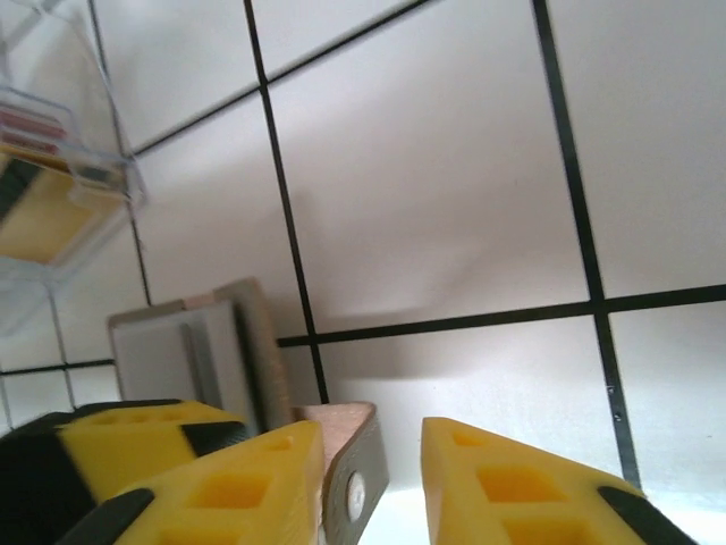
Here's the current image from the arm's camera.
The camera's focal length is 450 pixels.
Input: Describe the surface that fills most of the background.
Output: It is a surface covered in glossy white tiles.
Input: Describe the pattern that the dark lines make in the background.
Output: The dark lines cross each other to form a grid.
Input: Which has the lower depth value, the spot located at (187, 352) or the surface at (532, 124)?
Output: the surface at (532, 124)
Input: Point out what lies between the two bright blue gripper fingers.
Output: The gripper fingers are yellow, not blue.
